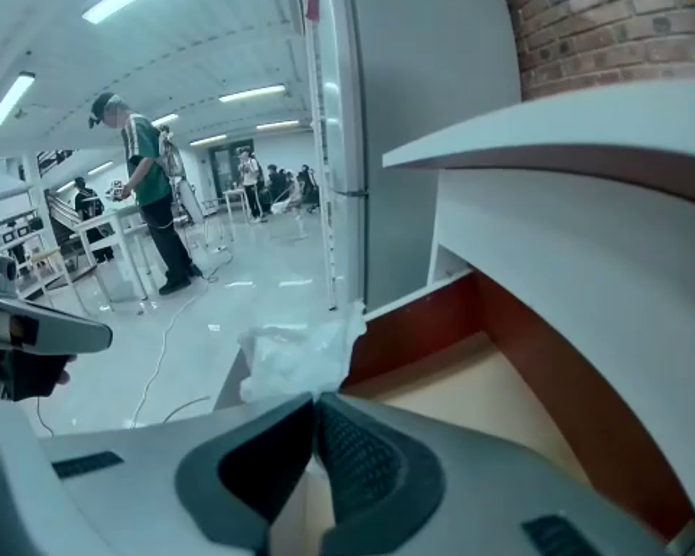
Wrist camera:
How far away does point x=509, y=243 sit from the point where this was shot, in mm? about 129 millimetres
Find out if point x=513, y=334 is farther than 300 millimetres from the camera no
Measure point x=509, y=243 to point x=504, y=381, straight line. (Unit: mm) about 182 millimetres
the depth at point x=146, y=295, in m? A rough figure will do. about 1.42 metres
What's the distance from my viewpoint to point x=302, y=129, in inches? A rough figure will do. about 144 inches
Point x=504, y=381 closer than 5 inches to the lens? no
